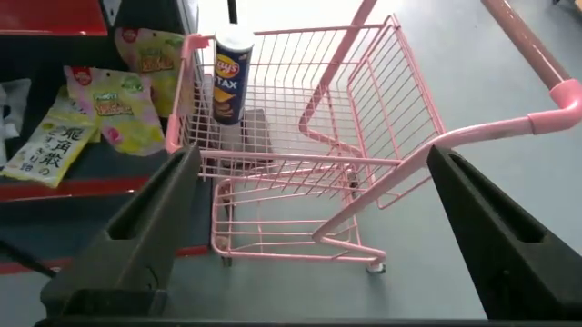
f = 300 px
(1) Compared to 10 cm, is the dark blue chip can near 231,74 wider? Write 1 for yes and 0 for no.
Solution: 0
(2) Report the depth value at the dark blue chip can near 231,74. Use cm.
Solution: 54.3
